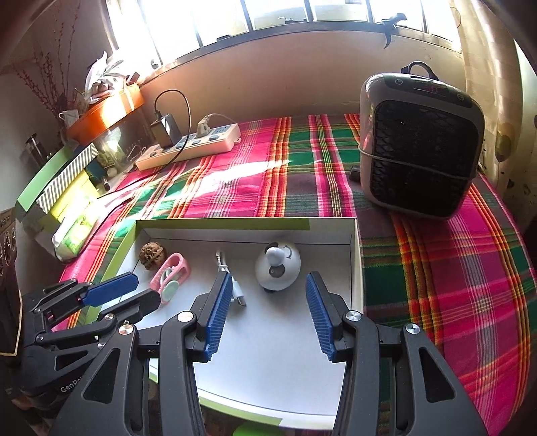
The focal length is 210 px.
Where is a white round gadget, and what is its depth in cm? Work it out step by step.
Pixel: (278, 262)
Edges: (255, 271), (300, 260)
Apparent size = sqrt((300 - 255)^2 + (271 - 260)^2) = 46 px
Actual size ≈ 3.7 cm
Distance = focal length * actual size / apparent size = 210 * 3.7 / 46 = 16.9 cm
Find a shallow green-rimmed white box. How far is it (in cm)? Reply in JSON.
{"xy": [269, 373], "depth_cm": 11.9}
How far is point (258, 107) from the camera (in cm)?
45.8
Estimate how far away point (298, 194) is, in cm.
23.3
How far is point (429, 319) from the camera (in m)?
0.110
